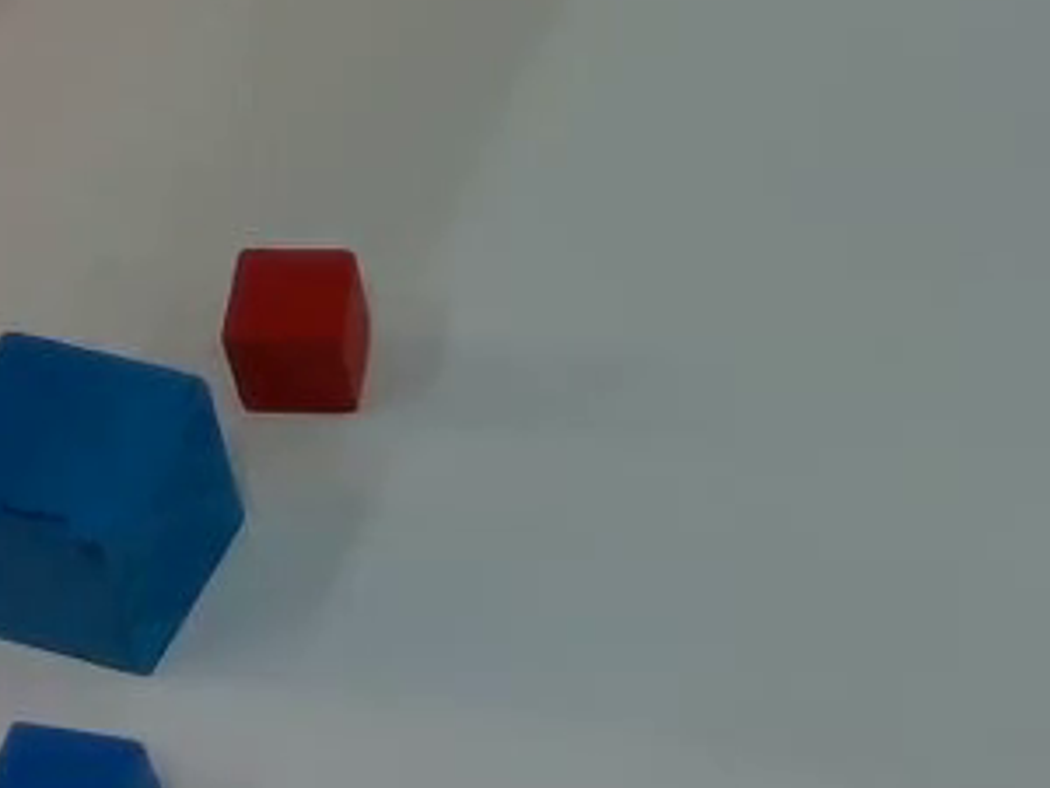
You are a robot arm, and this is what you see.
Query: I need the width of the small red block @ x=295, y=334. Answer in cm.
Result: Approximately 3.5 cm.
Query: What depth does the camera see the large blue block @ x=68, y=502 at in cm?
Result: Approximately 45.4 cm.
